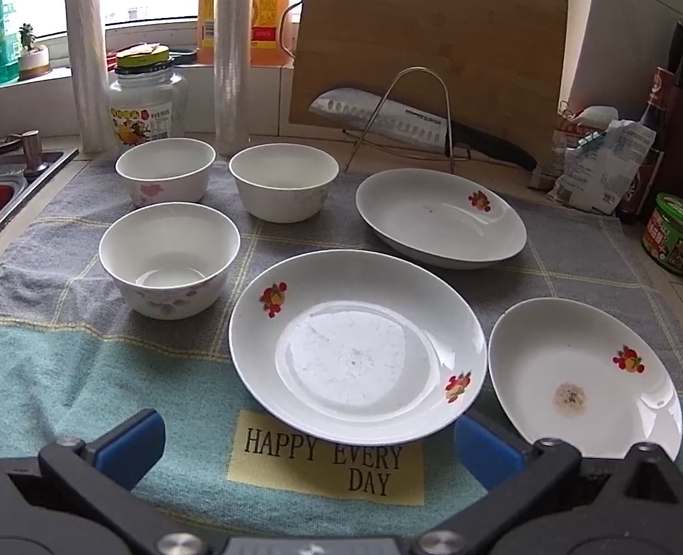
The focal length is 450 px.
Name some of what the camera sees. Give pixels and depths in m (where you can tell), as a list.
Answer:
- cutting board [430,44]: 0.506 m
- far-middle bowl [284,180]
- knife [400,125]: 0.536 m

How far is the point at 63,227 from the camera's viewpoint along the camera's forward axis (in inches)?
16.11

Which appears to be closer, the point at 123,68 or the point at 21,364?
the point at 21,364

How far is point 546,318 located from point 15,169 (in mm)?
726

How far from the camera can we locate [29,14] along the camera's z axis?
1.796 ft

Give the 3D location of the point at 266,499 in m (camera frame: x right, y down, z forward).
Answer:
(-0.042, 0.126, 0.229)

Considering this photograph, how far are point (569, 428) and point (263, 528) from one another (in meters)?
0.23

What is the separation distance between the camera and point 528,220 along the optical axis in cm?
52.9

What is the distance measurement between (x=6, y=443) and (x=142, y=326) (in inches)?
5.57

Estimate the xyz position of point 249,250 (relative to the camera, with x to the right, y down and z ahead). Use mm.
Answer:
(-86, -26, 412)

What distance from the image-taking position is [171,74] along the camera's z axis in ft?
1.71

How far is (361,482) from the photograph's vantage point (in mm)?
247

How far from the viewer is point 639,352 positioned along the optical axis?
32.7cm

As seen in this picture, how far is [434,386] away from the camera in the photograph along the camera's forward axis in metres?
0.30

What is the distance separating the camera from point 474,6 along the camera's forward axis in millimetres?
486

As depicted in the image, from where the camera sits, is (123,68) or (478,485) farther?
(123,68)

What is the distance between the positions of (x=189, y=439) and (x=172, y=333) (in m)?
0.09

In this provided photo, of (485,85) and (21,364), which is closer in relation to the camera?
(21,364)
